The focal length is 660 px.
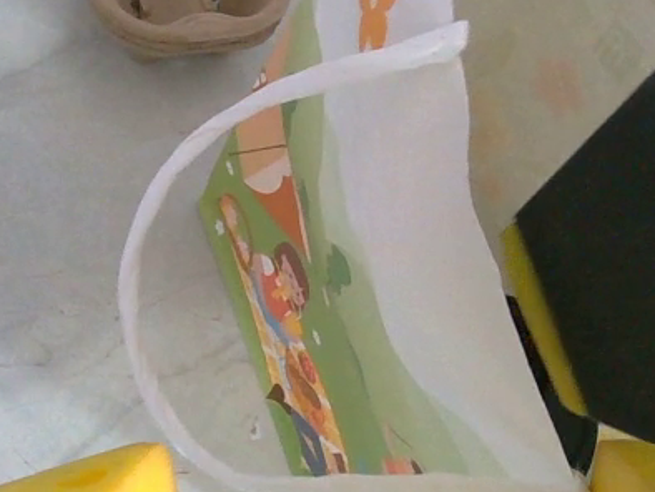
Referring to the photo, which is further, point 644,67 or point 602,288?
point 644,67

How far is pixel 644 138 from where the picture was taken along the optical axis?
82mm

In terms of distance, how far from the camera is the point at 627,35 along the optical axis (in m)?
0.229

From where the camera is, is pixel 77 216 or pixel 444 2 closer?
pixel 444 2

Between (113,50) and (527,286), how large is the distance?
0.328 meters

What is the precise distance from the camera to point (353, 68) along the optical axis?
4.36 inches

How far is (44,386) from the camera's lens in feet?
1.018

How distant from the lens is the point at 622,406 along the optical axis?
0.325 feet

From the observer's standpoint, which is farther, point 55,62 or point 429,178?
point 55,62

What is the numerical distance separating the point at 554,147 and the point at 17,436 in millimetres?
269

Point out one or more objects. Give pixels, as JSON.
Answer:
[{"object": "printed bag wall", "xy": [403, 248]}]

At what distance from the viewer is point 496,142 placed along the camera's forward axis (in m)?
0.304

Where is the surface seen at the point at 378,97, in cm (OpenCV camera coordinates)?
(0.9, -2.6, 11.4)

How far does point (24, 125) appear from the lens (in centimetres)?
34.4

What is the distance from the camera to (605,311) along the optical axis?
0.316 feet

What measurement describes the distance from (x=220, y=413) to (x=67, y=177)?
144 mm

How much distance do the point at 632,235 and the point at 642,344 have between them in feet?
0.056

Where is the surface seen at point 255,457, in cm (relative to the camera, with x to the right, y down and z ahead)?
(-3.5, 10.5, 33.0)
